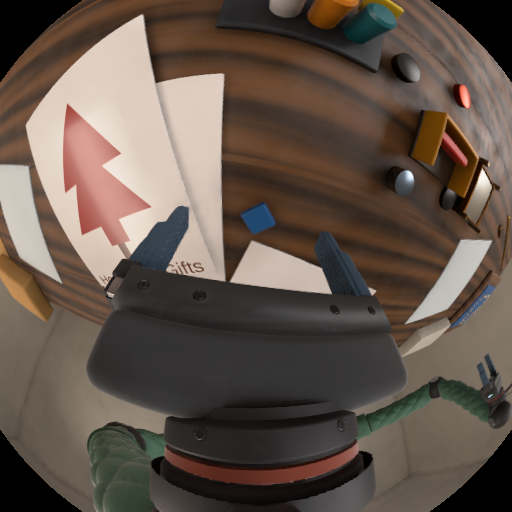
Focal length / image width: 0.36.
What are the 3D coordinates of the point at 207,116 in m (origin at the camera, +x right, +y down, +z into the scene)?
(-0.039, -0.111, 0.116)

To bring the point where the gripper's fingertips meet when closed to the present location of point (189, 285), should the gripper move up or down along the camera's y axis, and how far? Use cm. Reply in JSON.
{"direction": "down", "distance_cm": 3.3}

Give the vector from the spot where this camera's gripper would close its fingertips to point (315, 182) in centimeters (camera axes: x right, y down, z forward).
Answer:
(5.5, -4.5, 0.5)

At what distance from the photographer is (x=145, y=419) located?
111.5 cm

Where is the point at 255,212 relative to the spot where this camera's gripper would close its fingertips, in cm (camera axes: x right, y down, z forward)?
(0.0, -1.7, 1.6)

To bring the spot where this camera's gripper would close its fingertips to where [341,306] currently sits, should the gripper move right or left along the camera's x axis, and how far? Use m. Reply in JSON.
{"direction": "right", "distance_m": 0.035}

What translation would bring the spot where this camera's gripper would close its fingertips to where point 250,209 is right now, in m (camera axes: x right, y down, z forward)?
(-0.005, -0.020, 0.016)

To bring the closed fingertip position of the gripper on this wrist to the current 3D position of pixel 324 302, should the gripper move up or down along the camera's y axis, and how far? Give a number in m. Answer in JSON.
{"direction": "down", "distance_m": 0.041}

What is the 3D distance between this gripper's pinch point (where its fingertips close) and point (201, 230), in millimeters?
64

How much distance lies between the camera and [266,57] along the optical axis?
0.282ft

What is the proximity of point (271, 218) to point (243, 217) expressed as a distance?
1.03 inches

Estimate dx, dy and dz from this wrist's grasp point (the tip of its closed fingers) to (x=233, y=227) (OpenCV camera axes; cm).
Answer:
(-2.2, -0.6, 3.4)

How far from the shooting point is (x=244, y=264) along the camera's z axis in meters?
0.208

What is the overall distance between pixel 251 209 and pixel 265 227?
0.074 ft

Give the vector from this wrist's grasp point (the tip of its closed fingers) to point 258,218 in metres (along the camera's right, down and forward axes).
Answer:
(0.003, -0.012, 0.020)

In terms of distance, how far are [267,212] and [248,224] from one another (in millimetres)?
22

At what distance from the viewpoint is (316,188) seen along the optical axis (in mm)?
159

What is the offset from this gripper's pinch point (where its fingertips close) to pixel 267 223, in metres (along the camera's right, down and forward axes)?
(0.011, -0.008, 0.023)

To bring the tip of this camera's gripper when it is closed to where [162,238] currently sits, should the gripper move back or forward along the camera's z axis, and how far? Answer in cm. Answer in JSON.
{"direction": "back", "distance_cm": 5.2}

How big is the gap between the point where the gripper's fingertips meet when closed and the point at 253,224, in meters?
0.025
